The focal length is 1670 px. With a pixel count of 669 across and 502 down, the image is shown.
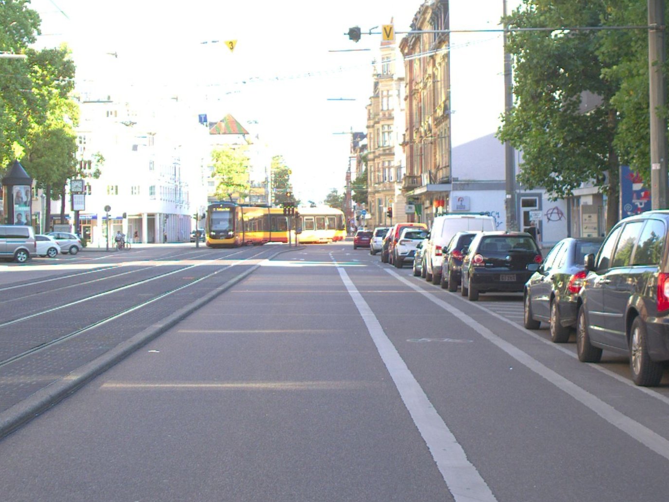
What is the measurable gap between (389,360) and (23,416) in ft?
24.7

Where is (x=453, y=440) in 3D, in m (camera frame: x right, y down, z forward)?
(0.87, 1.38, 12.28)

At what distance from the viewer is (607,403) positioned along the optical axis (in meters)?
15.2

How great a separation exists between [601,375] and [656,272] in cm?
195

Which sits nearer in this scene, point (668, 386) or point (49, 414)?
point (49, 414)

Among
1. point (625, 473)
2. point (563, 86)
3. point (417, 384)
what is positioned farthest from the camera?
point (563, 86)

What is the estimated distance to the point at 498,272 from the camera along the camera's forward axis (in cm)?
3504

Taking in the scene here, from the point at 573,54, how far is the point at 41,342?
3087 cm

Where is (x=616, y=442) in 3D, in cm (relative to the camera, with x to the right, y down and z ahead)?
(207, 140, 1233)

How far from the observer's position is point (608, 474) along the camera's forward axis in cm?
1074

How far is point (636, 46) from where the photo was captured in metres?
40.3

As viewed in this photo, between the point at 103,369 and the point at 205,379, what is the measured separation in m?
1.05

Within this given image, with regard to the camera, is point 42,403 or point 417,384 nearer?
point 42,403

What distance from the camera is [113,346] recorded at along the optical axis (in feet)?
65.7

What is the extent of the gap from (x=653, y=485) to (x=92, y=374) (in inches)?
294

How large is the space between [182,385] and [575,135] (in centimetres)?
3567

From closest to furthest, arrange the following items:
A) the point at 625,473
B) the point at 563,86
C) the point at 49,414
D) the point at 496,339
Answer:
the point at 625,473
the point at 49,414
the point at 496,339
the point at 563,86

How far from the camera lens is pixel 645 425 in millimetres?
13480

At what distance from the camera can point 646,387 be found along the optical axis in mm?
16684

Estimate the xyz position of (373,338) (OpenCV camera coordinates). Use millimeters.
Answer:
(551, 1218, 23264)

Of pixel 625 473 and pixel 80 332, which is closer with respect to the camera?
pixel 625 473

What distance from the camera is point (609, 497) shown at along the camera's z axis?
32.1 ft

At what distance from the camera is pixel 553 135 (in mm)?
51410
